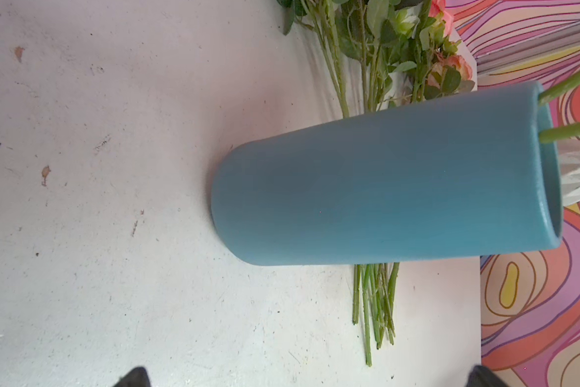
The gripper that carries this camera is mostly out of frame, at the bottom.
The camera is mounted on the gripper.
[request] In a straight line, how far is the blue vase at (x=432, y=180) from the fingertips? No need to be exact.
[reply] 0.10 m.
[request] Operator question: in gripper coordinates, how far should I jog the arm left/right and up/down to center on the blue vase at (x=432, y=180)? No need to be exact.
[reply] 0.06 m right and 0.03 m up.
